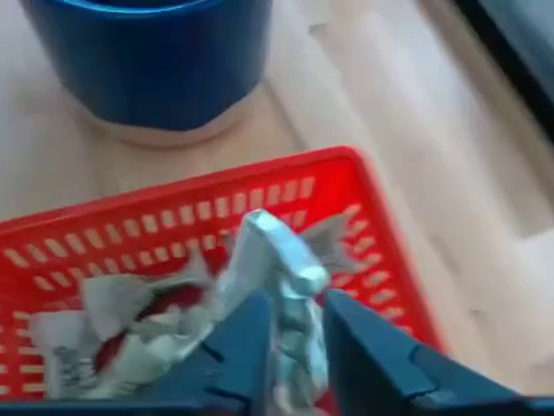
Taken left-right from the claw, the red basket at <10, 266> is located 4.1 in left.
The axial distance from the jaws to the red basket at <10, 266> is 1.9 in.
